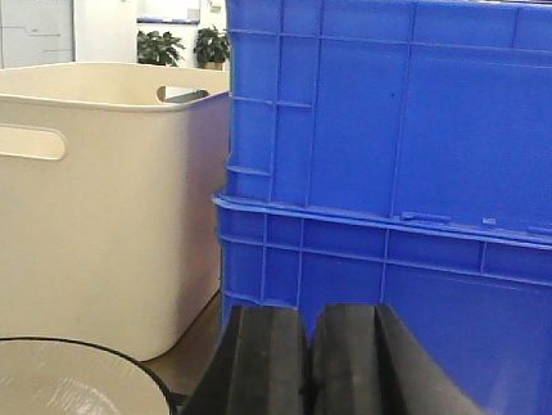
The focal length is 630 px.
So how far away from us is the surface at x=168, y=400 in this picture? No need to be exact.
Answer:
399 millimeters
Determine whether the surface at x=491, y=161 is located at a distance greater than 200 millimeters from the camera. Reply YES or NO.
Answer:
YES
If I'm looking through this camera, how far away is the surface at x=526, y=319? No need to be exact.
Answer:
460 millimeters
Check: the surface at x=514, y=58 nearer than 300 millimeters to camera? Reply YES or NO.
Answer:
NO
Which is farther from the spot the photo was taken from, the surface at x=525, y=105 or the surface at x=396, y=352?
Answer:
The surface at x=525, y=105
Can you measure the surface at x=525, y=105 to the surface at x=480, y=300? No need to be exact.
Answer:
145 millimeters
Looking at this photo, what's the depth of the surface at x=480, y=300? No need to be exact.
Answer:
466 millimeters
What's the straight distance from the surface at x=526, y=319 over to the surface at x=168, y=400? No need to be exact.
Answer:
260 millimeters
